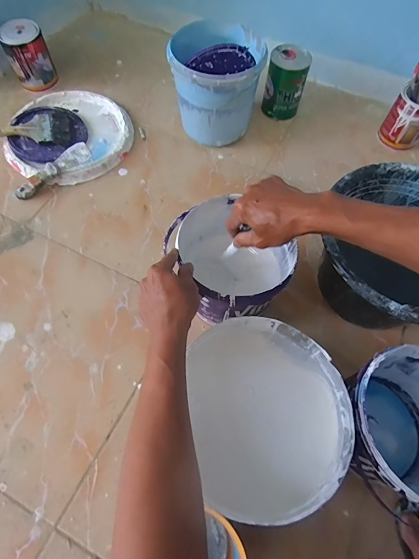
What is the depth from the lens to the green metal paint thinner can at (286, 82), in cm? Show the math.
Opposite edges: (295, 45), (273, 119)
Actual size across the view ~ 20.1 cm
Size in the image = sqrt((295 - 273)**2 + (119 - 45)**2) = 77 px
Focal length ~ 330 px
Depth = focal length * actual size / size in the image = 330 * 20.1 / 77 = 86.1 cm
